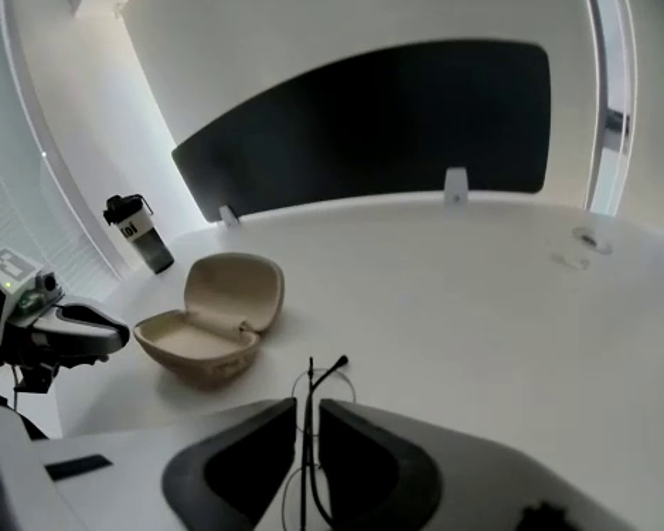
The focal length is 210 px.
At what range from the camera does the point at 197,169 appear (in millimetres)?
490

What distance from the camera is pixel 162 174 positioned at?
65.1 cm

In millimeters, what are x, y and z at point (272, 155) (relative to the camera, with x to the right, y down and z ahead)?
(-120, -235, 420)

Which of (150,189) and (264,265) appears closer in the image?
(264,265)

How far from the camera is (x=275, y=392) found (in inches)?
6.30

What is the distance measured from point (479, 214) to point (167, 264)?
683 mm

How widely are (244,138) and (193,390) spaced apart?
1.553 feet

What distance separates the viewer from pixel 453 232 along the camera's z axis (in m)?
0.29

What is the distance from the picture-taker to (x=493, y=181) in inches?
12.72

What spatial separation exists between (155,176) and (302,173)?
0.64 metres

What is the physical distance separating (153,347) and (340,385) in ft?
0.61

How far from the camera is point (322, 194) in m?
0.45

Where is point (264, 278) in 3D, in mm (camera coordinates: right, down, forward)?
(-75, 13, 228)

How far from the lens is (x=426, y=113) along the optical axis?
300 mm

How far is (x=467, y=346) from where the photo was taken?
0.16 meters

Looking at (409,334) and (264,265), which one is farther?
(264,265)

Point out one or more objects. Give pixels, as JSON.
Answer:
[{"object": "glasses", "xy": [323, 380]}]

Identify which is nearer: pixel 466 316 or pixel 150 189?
pixel 466 316
